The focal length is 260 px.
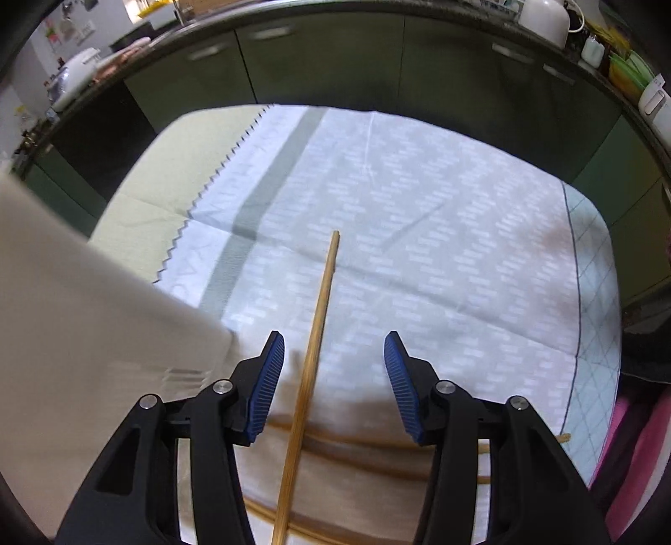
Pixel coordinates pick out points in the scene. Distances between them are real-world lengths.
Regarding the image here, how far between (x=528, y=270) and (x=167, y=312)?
0.228 meters

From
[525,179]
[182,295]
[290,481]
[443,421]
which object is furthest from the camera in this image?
[525,179]

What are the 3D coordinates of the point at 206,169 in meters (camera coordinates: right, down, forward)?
(-0.123, -0.102, 0.214)

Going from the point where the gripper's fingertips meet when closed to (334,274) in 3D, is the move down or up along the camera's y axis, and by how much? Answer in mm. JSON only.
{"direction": "up", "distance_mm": 35}

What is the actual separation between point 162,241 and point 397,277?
0.633 ft

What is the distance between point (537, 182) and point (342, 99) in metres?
0.594

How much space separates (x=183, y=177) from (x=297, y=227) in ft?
0.471

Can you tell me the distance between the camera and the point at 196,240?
0.184 m

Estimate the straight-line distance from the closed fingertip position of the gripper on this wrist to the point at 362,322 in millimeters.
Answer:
29

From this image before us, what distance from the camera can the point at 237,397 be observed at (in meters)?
0.075

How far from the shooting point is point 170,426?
0.198ft

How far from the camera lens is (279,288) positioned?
164 mm

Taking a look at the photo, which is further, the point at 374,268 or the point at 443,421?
the point at 374,268

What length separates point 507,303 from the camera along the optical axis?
15.0cm

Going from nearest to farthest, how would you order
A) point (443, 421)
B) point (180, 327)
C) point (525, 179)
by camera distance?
point (443, 421)
point (180, 327)
point (525, 179)

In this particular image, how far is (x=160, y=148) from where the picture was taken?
0.798 feet

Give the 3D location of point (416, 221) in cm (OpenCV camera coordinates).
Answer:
(6.0, -3.8, 17.6)

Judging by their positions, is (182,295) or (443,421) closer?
(443,421)

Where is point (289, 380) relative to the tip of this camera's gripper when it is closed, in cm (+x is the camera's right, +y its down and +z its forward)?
(-2.6, 2.8, 1.3)

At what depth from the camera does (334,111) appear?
0.232 meters

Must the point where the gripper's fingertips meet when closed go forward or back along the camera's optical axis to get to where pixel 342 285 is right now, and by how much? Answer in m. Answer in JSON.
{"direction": "forward", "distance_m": 0.032}

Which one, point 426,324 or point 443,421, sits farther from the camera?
point 426,324

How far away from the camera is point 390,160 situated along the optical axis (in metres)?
0.199

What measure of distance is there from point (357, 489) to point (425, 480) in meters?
0.042

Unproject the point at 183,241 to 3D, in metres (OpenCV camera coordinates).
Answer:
(-0.122, -0.027, 0.185)

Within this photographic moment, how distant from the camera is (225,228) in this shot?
0.607ft

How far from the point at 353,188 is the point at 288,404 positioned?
15.8cm
